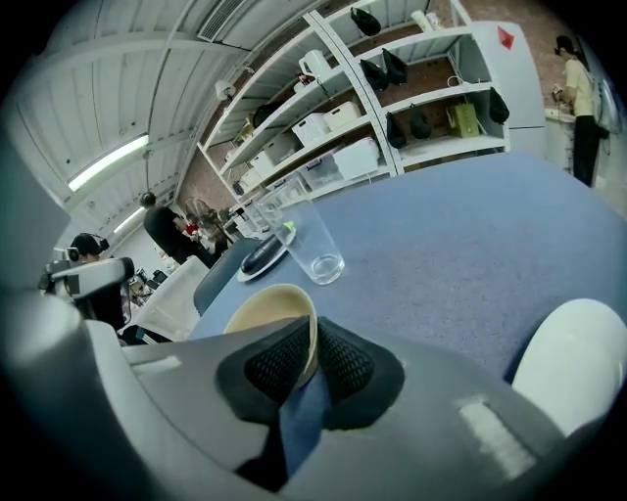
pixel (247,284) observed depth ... 11.9 inches
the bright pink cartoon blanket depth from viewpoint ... Not in the image
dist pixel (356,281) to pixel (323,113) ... 60.4 inches
